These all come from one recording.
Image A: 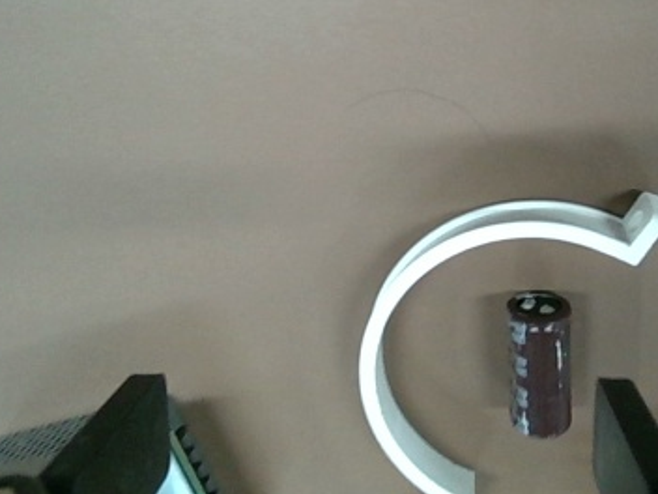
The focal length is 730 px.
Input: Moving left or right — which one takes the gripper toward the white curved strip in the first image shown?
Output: right
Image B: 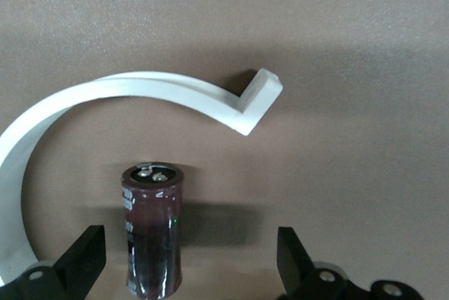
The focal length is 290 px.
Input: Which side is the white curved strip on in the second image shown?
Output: left
